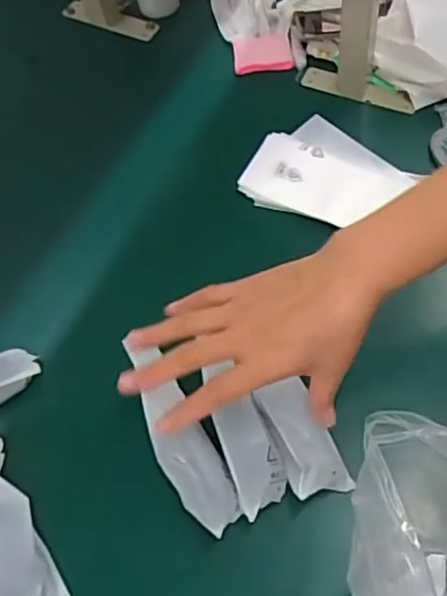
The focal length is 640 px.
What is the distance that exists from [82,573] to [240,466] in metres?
0.141

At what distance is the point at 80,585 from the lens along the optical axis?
0.501 m

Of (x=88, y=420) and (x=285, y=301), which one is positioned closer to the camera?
(x=285, y=301)

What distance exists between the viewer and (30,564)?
478 mm

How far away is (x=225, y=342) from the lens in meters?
0.435

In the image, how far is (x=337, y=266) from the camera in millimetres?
407

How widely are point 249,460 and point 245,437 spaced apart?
0.017 m

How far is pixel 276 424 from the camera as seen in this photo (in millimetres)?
493

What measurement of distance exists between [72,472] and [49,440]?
1.32 inches

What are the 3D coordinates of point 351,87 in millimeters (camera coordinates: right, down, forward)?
(141, -232, 672)

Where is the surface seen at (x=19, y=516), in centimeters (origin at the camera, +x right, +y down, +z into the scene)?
(-14.2, 15.1, 49.1)

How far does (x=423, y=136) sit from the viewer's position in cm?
62.9

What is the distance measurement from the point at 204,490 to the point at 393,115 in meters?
0.418

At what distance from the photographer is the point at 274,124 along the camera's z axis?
0.694m

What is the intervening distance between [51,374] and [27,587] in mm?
176

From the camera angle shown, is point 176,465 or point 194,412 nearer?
point 194,412

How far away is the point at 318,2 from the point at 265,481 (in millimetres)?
556

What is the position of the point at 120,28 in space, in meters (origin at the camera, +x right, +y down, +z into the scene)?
(-0.129, -0.335, 0.768)

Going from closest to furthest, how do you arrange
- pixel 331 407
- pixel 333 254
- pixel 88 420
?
pixel 333 254 → pixel 331 407 → pixel 88 420

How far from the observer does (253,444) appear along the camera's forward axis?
486 millimetres

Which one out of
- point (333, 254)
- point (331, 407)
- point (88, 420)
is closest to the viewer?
point (333, 254)

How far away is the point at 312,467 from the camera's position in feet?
1.525
